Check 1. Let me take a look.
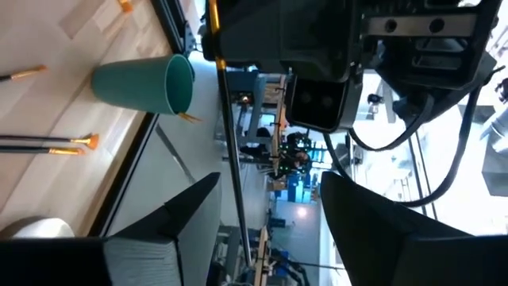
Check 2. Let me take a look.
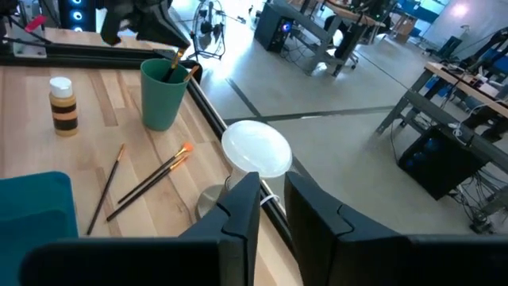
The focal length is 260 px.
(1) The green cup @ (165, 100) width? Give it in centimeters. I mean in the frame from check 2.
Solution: 7.5 cm or so.
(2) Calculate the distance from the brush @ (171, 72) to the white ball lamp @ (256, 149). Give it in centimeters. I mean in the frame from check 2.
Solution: ~27.7 cm
